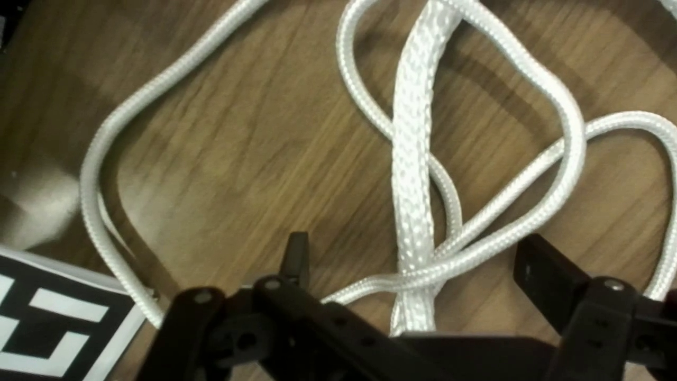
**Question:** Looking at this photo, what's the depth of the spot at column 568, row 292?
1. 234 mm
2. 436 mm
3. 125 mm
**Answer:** 3

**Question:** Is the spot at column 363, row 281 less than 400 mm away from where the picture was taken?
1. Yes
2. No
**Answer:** 1

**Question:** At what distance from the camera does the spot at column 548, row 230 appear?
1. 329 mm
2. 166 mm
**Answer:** 2

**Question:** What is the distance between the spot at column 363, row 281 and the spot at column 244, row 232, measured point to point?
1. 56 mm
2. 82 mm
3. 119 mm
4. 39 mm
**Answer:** 1

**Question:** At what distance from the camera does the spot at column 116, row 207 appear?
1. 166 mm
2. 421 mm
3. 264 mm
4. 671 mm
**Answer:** 1

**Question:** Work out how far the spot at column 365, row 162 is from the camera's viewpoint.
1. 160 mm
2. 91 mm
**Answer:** 1

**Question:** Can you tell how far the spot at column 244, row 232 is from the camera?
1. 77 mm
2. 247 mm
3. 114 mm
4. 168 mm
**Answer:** 4

